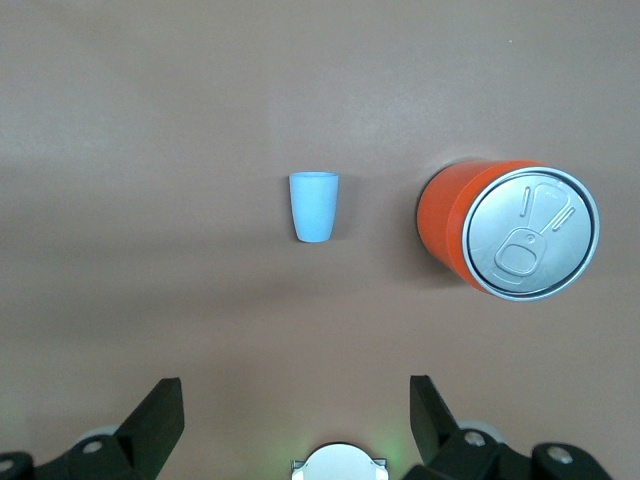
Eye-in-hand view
> How far does the arm still need to advance before the fingertips are even with the cup located at (314, 189)?
435 millimetres.
> How far is the cup located at (314, 189) displaced sideways from the gripper fingers?
Right by 3 millimetres.
